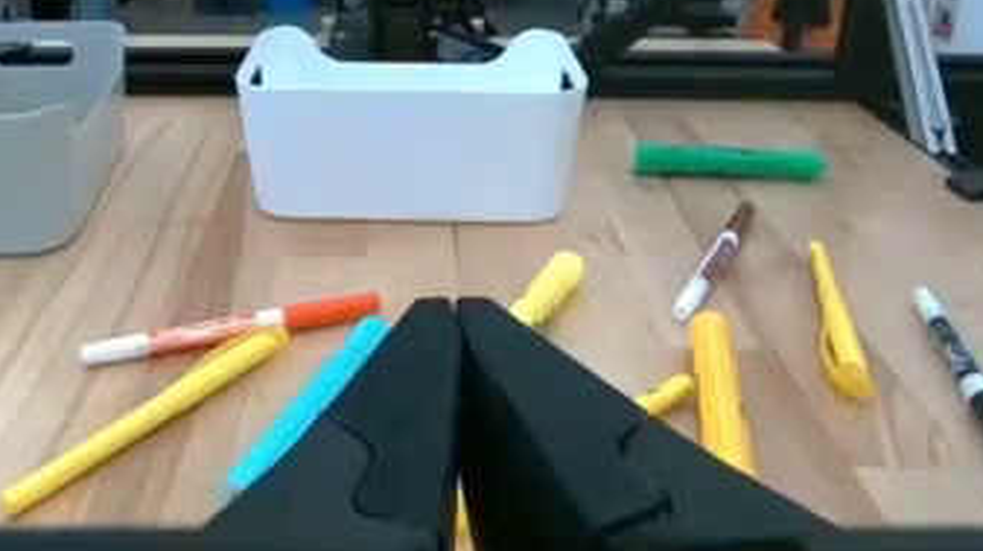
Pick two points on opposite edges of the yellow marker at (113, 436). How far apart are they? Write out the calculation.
Physical size ≈ 13.4 cm
Edges: (5, 507), (279, 329)
Size in pixels = √((279 - 5)² + (507 - 329)²) = 327 px
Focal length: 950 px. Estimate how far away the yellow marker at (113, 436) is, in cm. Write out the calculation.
Distance from the camera = focal length × physical size / size in pixels = 950 × 13.4 / 327 = 38.9 cm
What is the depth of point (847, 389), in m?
0.390
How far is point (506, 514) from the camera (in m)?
0.081
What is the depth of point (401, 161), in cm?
53.7
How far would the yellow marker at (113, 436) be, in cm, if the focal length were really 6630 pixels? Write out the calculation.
Distance from the camera = focal length × physical size / size in pixels = 6630 × 13.4 / 327 = 271.7 cm
